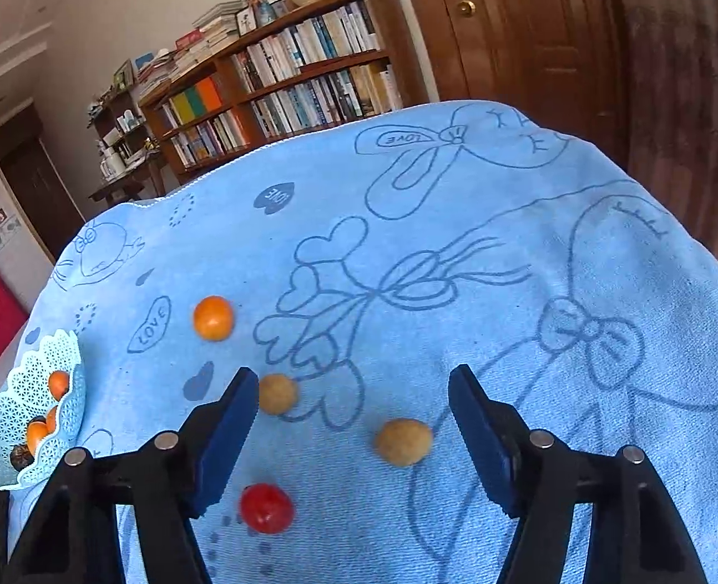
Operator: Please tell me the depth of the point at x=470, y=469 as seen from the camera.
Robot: It's 15.0 centimetres away.
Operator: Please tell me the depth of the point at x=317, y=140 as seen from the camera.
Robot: It's 51.2 centimetres away.
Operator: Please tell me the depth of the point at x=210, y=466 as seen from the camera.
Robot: It's 7.0 centimetres away.
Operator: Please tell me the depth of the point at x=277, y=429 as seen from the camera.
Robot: It's 20.1 centimetres away.
